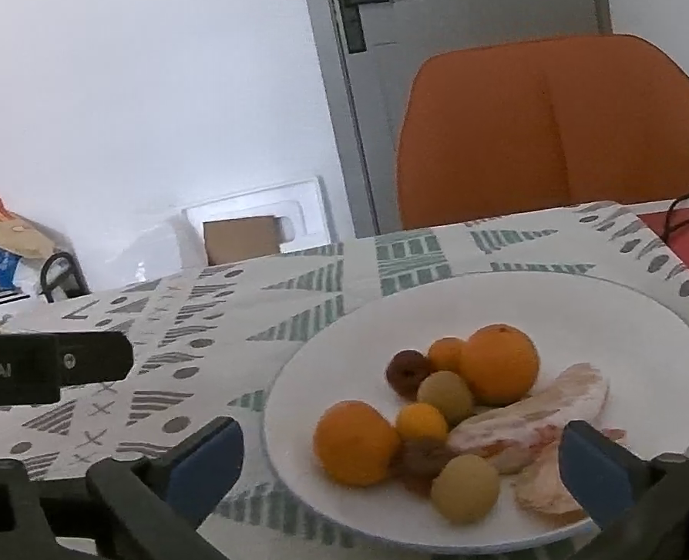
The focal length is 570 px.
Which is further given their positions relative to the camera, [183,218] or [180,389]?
[183,218]

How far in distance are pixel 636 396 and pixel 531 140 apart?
584 millimetres

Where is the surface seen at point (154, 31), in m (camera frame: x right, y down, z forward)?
(-0.605, -0.768, 1.611)

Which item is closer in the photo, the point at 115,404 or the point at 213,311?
the point at 115,404

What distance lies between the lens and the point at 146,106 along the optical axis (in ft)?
5.59

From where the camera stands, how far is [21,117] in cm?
173.5

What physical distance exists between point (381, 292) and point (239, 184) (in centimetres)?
143.7

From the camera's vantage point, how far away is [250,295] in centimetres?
48.6

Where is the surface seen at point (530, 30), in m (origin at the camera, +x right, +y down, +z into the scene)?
(0.538, -0.745, 1.534)

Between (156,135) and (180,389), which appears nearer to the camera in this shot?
(180,389)

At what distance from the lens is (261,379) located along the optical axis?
0.36m

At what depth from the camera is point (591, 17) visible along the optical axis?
1.50 metres

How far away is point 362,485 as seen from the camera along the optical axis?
23.4 centimetres

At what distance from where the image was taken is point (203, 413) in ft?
1.11

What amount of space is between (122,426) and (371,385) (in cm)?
17.0

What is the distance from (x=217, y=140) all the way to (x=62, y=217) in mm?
657

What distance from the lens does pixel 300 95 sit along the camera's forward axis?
1667mm

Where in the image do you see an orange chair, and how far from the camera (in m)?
(559, 126), 0.751 m
